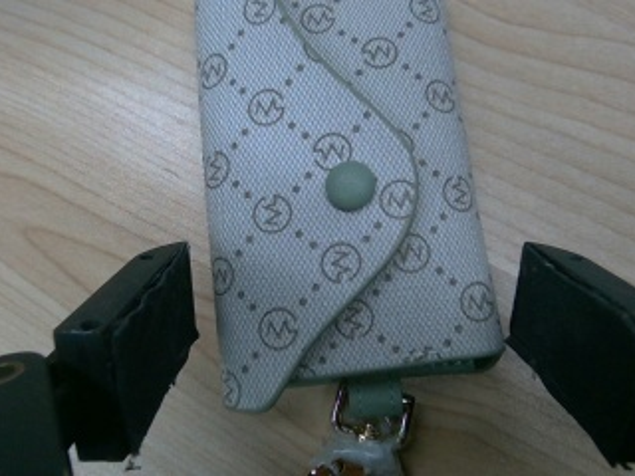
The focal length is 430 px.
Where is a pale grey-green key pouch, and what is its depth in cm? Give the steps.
Pixel: (344, 187)
Opposite edges: (208, 207), (471, 182)
Size in the image = √((471 - 208)² + (207 - 182)²) = 264 px
Physical size ≈ 5.9 cm
Depth = focal length · physical size / size in the image = 430 · 5.9 / 264 = 9.6 cm
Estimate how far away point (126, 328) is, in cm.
6.4
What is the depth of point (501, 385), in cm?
10.8
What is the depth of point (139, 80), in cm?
12.5
